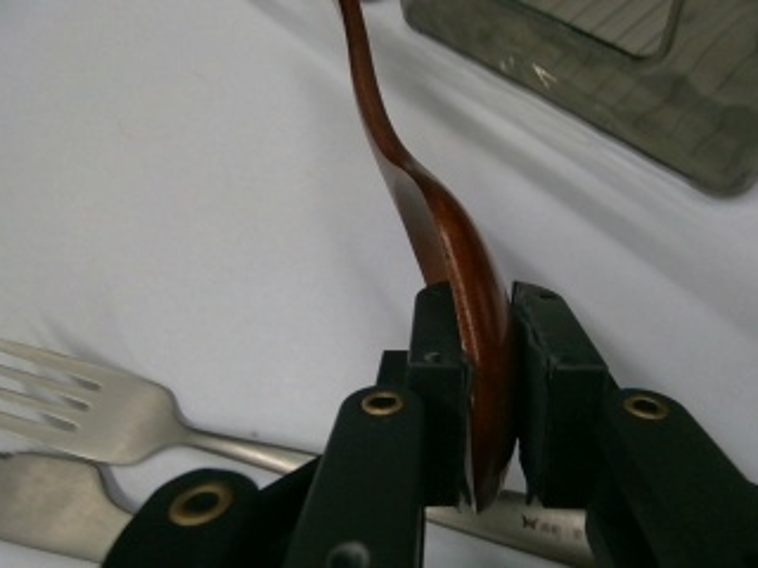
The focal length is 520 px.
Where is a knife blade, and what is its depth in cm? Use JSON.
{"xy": [29, 500], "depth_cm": 13.1}
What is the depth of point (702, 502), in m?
0.052
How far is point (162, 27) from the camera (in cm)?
23.6
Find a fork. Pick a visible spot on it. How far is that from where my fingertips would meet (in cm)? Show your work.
Where the fingertips would meet: at (473, 314), depth: about 11.2 cm
Fork: at (114, 420), depth: about 13.9 cm
Forward = object depth - fingertip depth = 13.9 - 11.2 = 2.7 cm
Right of the fingertips: about -9.5 cm
Down from the fingertips: about 3.0 cm
Distance = sqrt(forward^2 + right^2 + down^2) = sqrt(2.7^2 + (-9.5)^2 + 3.0^2) = 10.3 cm
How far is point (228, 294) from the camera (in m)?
0.157
